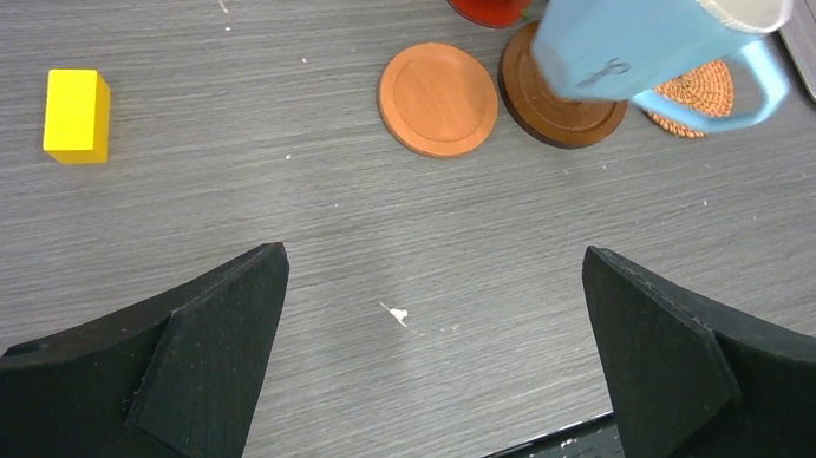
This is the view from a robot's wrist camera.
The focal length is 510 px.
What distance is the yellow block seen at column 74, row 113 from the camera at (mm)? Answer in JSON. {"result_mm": 291}
